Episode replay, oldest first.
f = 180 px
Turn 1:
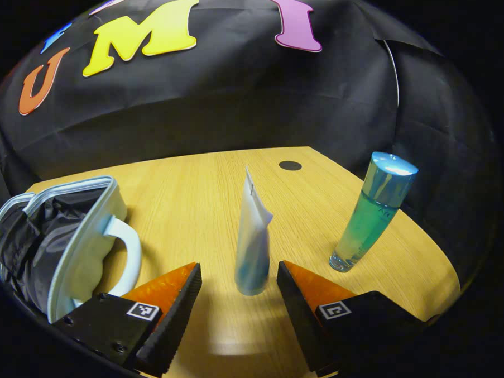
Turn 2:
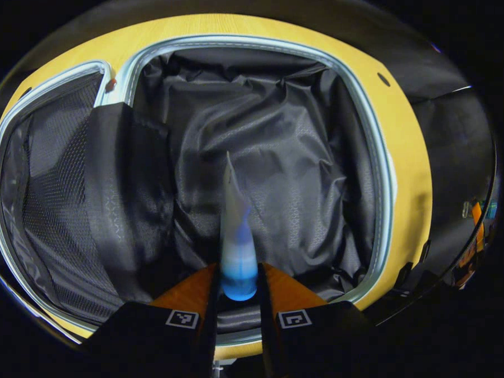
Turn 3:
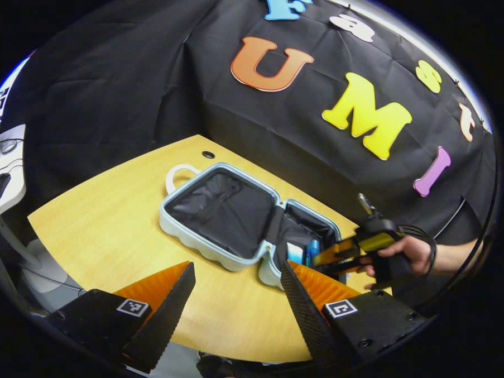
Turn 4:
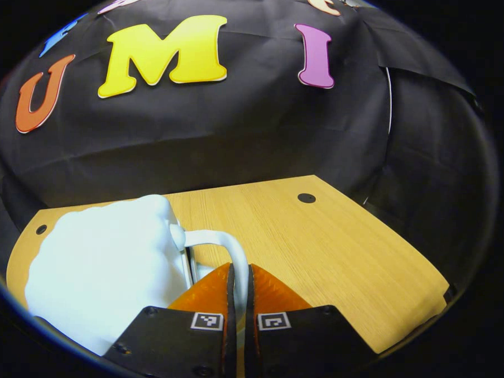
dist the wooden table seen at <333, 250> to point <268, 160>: 34.6 centimeters.
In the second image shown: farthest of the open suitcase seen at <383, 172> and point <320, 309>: The open suitcase seen at <383, 172>.
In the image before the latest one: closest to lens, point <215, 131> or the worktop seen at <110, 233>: The worktop seen at <110, 233>.
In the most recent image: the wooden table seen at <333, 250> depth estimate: 30.7 centimeters.
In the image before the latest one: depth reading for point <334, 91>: 53.2 centimeters.
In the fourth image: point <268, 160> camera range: 52.9 centimeters.
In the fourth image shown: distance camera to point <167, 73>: 30.8 centimeters.
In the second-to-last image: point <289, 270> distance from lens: 12.7 centimeters.
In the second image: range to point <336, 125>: 16.9 centimeters.
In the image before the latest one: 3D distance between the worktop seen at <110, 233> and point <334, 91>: 82.8 centimeters.
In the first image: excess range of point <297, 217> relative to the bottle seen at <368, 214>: 13.5 centimeters.
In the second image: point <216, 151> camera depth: 15.9 centimeters.
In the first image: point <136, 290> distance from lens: 7.7 centimeters.
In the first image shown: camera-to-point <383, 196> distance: 9.6 centimeters.
